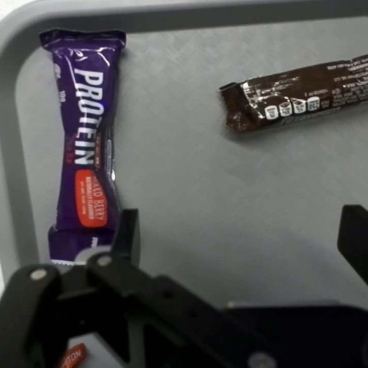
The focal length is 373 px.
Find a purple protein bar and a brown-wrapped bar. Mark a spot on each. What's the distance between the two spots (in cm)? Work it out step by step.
Purple protein bar: at (86, 128), depth: about 21.5 cm
Brown-wrapped bar: at (335, 87), depth: about 22.2 cm
Offset in the image plane: about 14.8 cm
Depth offset = 22.2 - 21.5 = 0.7 cm
Total distance = sqrt(offset in the image plane^2 + depth offset^2) = sqrt(14.8^2 + 0.7^2) = 14.8 cm
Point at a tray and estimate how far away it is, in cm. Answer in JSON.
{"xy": [197, 178], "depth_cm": 25.6}
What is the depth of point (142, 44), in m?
0.239
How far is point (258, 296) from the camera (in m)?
0.272
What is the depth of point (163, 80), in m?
0.244
